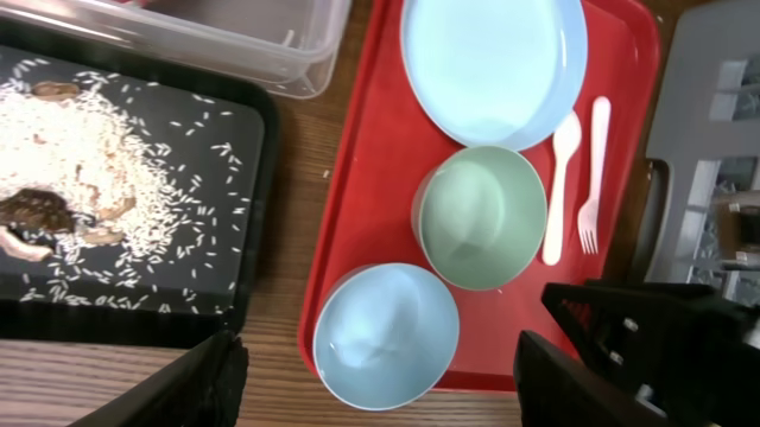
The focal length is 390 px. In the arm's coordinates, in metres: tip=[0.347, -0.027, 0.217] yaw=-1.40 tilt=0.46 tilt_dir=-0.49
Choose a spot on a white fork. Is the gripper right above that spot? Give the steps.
White fork: pixel (602, 107)
Going straight down, the gripper lands at: (296, 228)
Offset right in the image ≈ 0.300 m
Offset up in the image ≈ 0.116 m
Image right, in the arm's axes = (cos(yaw), sin(yaw)) = (cos(-1.40), sin(-1.40)) = (0.170, -0.985)
Image up, in the arm's axes = (-sin(yaw), cos(yaw)) = (0.985, 0.170)
Move = offset right × image right + offset up × image up = 0.300 × (0.170, -0.985) + 0.116 × (0.985, 0.170) = (0.165, -0.276) m
Goal = tip + move = (0.347, -0.027) + (0.165, -0.276) = (0.512, -0.303) m
Length of the move = √(0.165² + (-0.276)²) = 0.322 m
Lined up (within 0.02 m)? 0.322 ≥ 0.02, so no
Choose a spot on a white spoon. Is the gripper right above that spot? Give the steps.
White spoon: pixel (568, 135)
Going straight down, the gripper lands at: (296, 228)
Offset right in the image ≈ 0.259 m
Offset up in the image ≈ 0.086 m
Image right, in the arm's axes = (cos(yaw), sin(yaw)) = (cos(-1.40), sin(-1.40)) = (0.170, -0.985)
Image up, in the arm's axes = (-sin(yaw), cos(yaw)) = (0.985, 0.170)
Move = offset right × image right + offset up × image up = 0.259 × (0.170, -0.985) + 0.086 × (0.985, 0.170) = (0.129, -0.240) m
Goal = tip + move = (0.347, -0.027) + (0.129, -0.240) = (0.476, -0.267) m
Length of the move = √(0.129² + (-0.240)²) = 0.272 m
Lined up (within 0.02 m)? 0.272 ≥ 0.02, so no
